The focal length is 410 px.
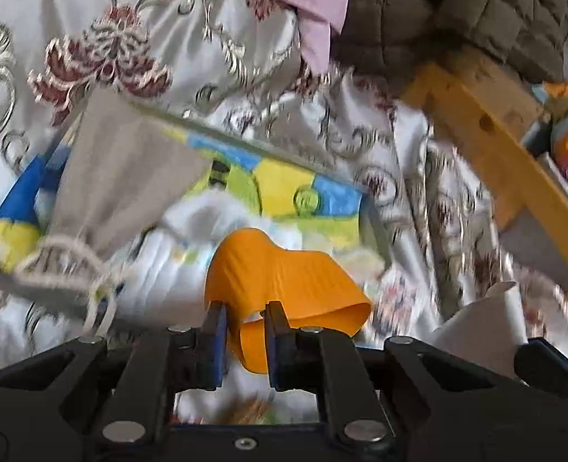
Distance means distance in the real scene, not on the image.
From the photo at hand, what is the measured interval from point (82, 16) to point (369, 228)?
40.2 centimetres

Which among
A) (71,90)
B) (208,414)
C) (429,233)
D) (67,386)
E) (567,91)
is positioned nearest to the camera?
(67,386)

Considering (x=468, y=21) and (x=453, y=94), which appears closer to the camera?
(x=468, y=21)

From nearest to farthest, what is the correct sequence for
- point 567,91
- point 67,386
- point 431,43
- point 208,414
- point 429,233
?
point 67,386 → point 208,414 → point 429,233 → point 567,91 → point 431,43

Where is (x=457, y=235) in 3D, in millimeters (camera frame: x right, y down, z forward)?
(208, 7, 463)

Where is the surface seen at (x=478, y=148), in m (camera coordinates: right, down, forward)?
(0.312, -0.127, 0.597)

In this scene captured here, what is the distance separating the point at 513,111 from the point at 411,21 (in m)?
0.23

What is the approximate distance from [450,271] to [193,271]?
29.6 centimetres

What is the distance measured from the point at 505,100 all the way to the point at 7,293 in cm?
70.5

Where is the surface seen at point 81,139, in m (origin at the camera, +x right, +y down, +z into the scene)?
(-0.131, -0.059, 0.241)

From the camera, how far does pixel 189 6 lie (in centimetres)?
42.8

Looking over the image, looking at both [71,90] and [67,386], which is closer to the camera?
[67,386]

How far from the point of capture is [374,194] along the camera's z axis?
0.51 metres

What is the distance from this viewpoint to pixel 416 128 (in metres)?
0.57

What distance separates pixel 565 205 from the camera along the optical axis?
1.586ft

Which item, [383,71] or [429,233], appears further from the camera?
[383,71]

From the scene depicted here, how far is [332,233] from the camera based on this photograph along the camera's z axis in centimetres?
44.7

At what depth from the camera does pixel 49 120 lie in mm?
359

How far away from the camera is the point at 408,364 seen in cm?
8.6

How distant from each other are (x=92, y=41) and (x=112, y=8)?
0.152 ft

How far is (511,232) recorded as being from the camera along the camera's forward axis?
56.6 centimetres

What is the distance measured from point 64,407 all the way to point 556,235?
609mm

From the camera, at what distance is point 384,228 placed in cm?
46.6
